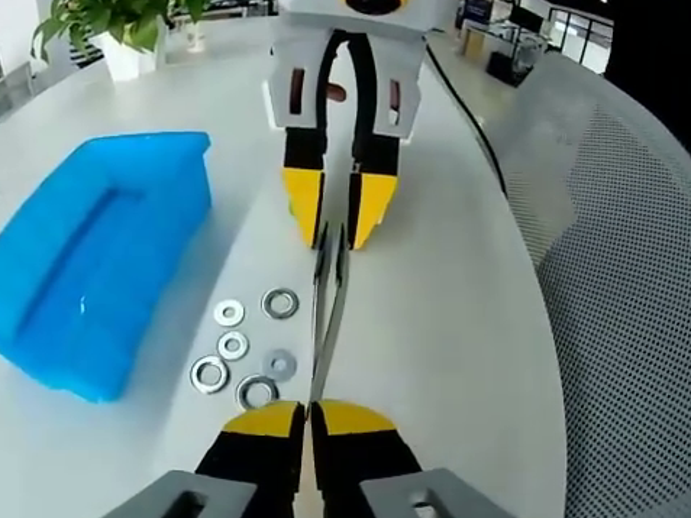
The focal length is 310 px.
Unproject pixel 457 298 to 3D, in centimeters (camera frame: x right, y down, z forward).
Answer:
(6.6, 2.3, 17.2)

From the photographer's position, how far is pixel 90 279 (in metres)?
0.143

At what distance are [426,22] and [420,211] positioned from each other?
134 millimetres

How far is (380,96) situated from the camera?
147 mm

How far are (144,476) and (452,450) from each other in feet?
0.460

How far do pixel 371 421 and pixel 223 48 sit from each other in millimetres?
811

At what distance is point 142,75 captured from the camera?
0.443m

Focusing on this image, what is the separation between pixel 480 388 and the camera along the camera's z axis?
0.136 meters

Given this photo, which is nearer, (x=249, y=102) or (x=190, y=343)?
(x=190, y=343)

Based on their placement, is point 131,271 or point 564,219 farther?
point 564,219

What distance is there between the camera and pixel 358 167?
6.41 inches

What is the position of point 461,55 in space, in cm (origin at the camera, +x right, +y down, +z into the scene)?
(213.1, -347.9, 417.7)

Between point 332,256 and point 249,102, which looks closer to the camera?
point 332,256

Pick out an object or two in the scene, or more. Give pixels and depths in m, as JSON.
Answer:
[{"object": "slim silver metal tweezers", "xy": [331, 308], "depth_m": 0.158}]

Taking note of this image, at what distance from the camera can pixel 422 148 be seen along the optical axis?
11.22 inches

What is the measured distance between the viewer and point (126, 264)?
0.363 feet

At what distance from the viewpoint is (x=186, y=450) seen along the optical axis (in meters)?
0.100

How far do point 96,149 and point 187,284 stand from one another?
0.142m
